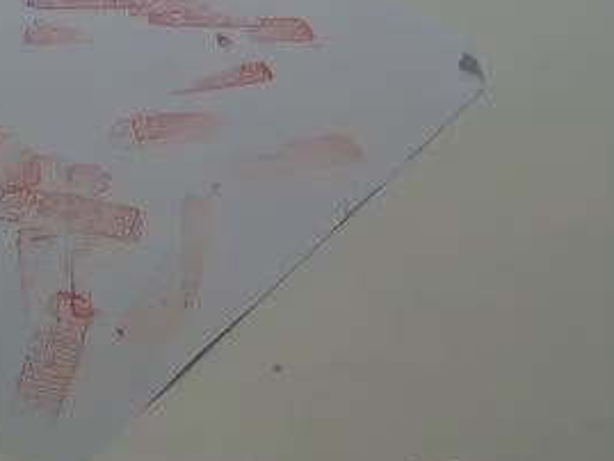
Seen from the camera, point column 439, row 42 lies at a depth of 33 cm.
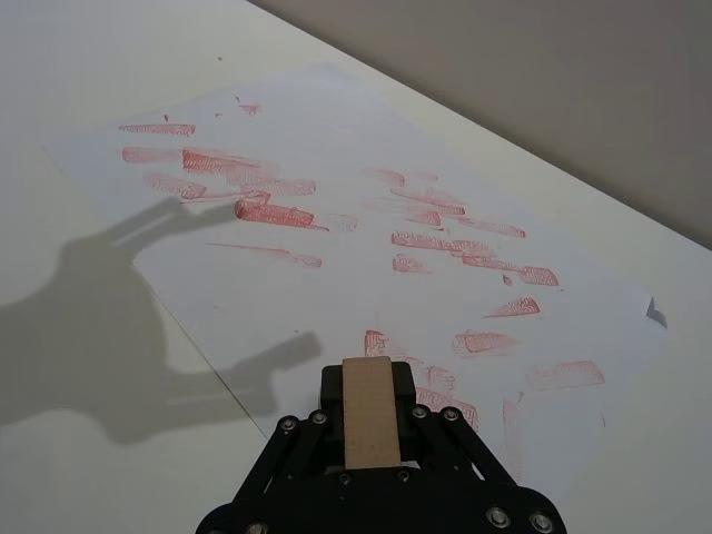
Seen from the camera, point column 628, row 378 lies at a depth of 20 cm.
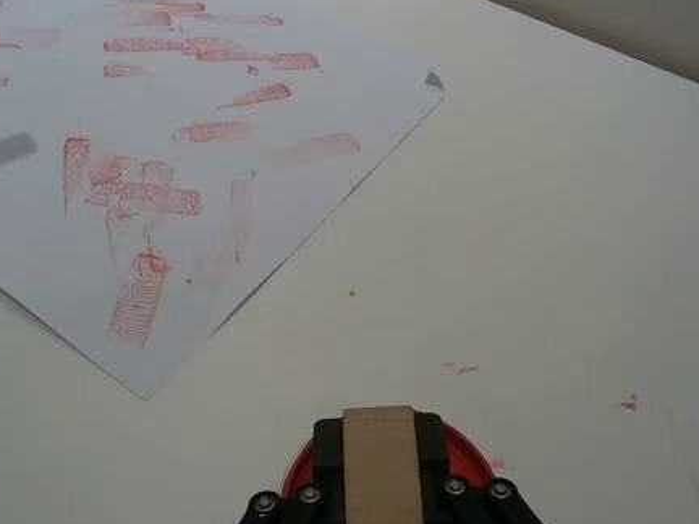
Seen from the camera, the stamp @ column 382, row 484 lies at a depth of 14 cm.
